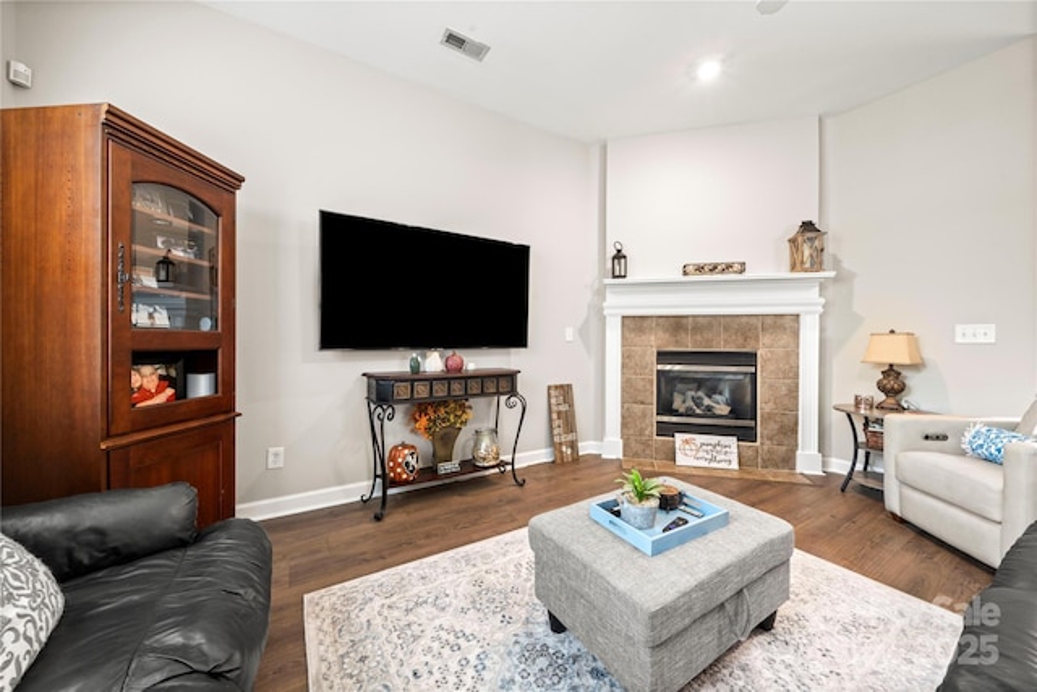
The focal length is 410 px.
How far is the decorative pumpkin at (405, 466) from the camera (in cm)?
270.3
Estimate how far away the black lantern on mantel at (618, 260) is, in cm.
372.1
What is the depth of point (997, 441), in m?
2.174
